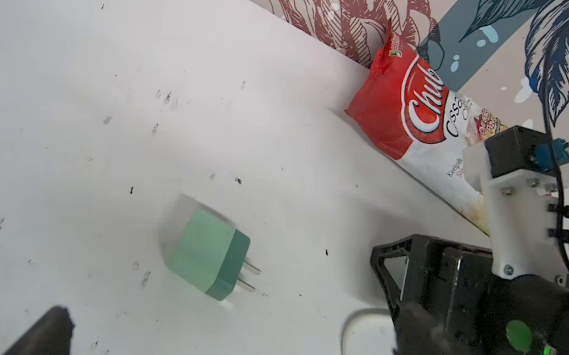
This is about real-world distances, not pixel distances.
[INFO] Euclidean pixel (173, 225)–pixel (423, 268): 175 millimetres
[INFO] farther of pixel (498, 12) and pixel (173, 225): pixel (498, 12)
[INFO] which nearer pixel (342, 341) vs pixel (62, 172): pixel (62, 172)
